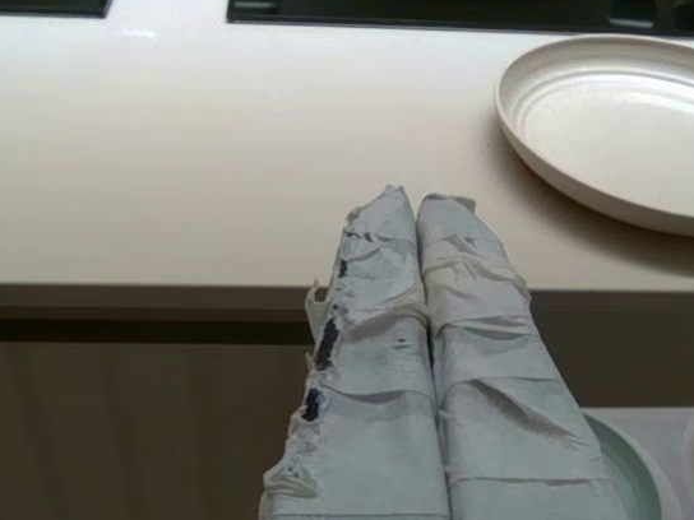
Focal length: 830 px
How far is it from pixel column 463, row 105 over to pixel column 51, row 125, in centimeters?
24.9
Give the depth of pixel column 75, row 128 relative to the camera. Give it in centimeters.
47.8
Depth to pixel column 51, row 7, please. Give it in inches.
23.4
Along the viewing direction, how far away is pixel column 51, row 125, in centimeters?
47.9
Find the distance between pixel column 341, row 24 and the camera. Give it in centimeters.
59.7
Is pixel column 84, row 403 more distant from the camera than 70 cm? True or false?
false
